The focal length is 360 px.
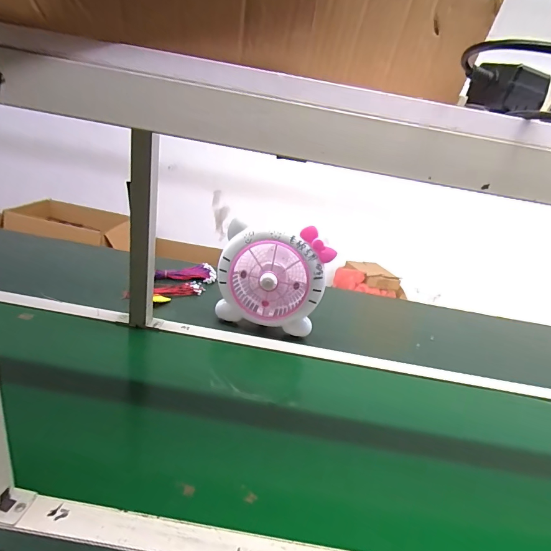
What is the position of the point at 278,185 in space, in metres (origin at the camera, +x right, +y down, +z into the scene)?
(0.022, -0.582, 2.344)

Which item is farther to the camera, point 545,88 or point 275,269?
point 275,269

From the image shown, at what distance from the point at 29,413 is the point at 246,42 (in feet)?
2.629

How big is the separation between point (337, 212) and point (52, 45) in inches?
91.58

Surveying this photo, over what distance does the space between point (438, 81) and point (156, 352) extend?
795mm

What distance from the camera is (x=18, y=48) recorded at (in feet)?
0.932

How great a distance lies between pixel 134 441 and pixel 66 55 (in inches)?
35.21

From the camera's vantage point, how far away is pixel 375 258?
8.493 feet

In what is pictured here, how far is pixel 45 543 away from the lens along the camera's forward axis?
0.404 m

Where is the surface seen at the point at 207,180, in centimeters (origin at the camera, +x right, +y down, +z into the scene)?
(-40.8, -57.2, 216.8)

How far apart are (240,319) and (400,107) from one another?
691 millimetres

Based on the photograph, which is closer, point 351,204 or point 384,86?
point 384,86

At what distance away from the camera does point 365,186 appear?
246.9 cm

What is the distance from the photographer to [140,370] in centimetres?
86.9

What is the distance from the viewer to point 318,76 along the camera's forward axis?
0.922 feet

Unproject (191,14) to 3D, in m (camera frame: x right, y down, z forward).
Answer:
(-0.058, -0.179, 0.249)

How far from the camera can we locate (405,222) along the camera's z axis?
100.52 inches

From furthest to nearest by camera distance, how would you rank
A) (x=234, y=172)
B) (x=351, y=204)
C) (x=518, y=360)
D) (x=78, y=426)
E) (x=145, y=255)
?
(x=351, y=204)
(x=234, y=172)
(x=518, y=360)
(x=78, y=426)
(x=145, y=255)

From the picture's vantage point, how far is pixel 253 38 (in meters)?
0.259

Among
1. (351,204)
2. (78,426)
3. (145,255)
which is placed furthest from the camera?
(351,204)

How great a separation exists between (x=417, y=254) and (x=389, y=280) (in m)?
0.642

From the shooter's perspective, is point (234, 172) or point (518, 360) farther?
point (234, 172)

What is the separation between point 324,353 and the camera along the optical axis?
904 mm
